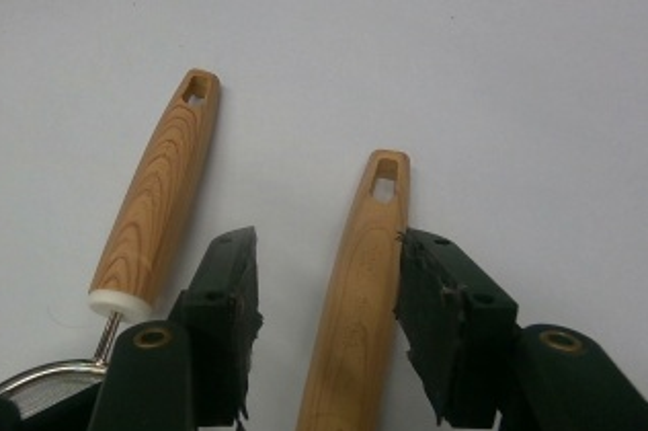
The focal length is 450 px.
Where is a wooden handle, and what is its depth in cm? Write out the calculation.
Location: (158, 198)
Opposite edges: (132, 184), (189, 206)
Span in pixels = sqrt((189 - 132)^2 + (206 - 184)^2) = 61 px
Actual span ≈ 2.2 cm
Depth = focal length * actual span / span in pixels = 450 * 2.2 / 61 = 16.2 cm
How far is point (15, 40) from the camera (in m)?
0.245
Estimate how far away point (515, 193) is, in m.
0.177
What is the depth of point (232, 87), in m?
0.215
